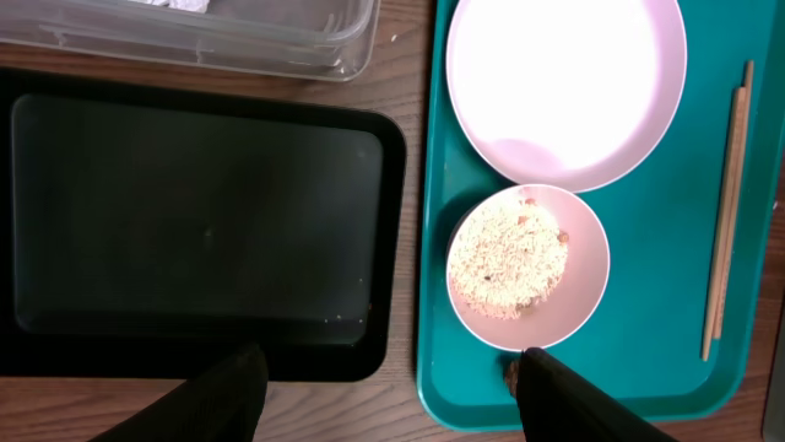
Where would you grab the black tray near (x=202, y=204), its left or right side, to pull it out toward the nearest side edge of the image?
left
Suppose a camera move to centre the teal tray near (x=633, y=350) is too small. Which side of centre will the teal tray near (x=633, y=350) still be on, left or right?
right
